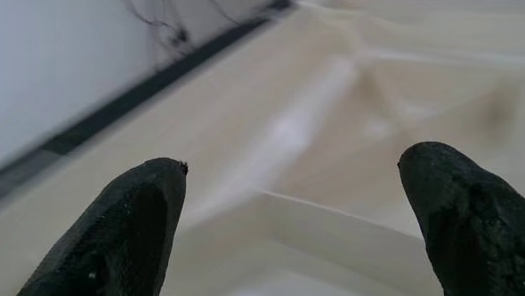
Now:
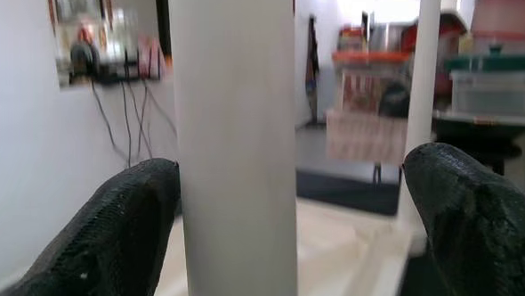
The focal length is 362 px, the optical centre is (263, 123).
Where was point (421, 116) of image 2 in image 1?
out of view
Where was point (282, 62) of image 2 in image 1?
moved
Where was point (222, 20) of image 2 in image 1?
out of view
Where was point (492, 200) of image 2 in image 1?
on the gripper
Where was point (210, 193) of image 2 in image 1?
out of view
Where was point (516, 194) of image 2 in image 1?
on the gripper
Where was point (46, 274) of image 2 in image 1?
on the gripper
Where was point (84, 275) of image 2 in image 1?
on the gripper
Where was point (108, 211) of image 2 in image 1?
on the gripper
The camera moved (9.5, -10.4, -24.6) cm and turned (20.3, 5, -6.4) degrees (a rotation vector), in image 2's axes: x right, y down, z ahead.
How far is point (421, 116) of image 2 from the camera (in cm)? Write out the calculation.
Same point in image 1: out of view, so can't triangulate
Estimated depth ≈ 52.6 cm
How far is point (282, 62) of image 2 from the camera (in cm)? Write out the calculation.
Same point in image 1: it moved, so can't triangulate
Estimated depth ≈ 8.9 cm
